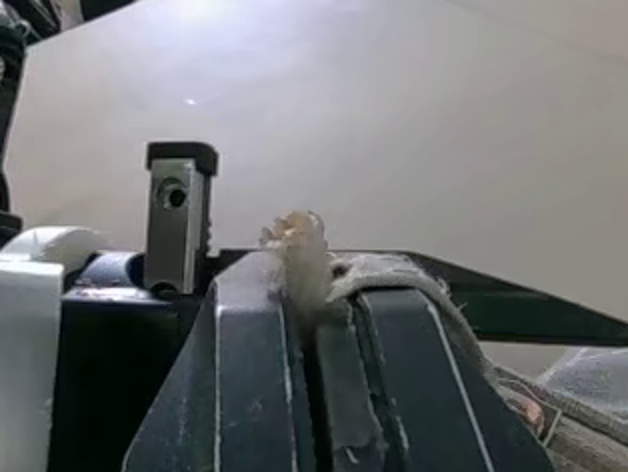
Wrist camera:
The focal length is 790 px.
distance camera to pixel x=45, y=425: 10.2 cm
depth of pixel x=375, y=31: 44.0 cm
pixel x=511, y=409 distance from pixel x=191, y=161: 8.1 cm
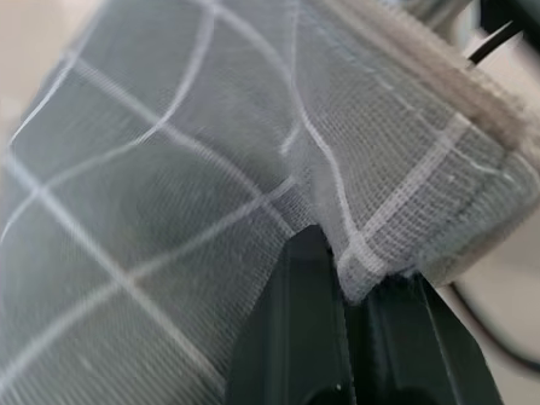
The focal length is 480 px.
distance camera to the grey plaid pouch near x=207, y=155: 11.6 cm
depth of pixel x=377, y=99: 6.9 cm
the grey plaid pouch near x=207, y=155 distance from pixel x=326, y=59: 4.5 cm
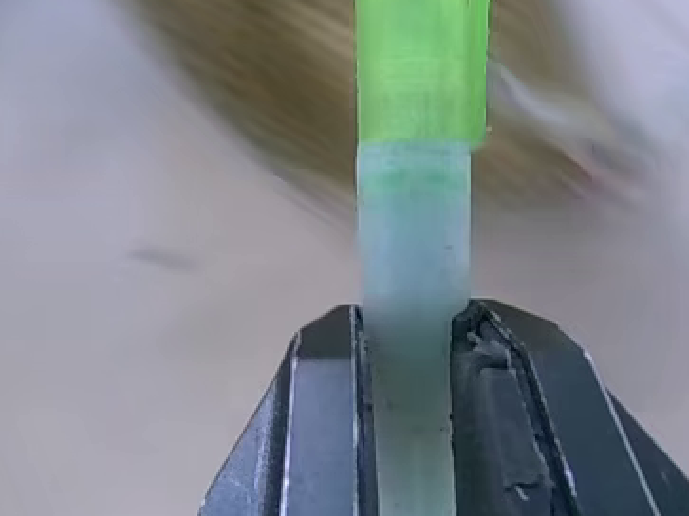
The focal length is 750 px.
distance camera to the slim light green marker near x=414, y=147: 9.3 cm
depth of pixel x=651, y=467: 6.4 cm
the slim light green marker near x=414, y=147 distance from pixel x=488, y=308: 2.2 cm
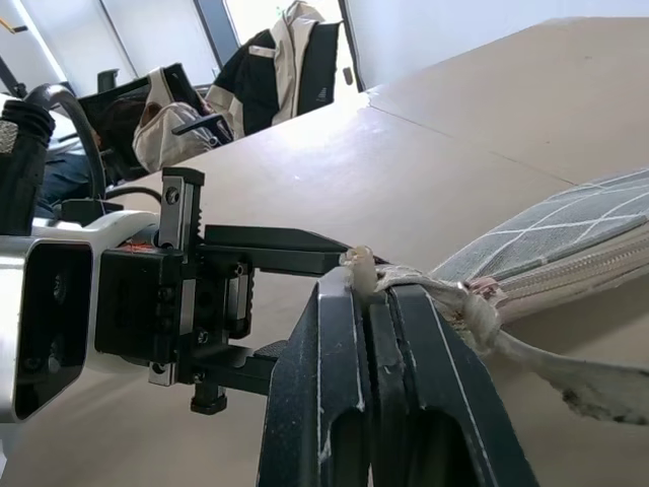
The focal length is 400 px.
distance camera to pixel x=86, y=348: 13.9 cm
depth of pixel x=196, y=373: 14.5 cm
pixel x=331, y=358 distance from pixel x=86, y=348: 11.4 cm
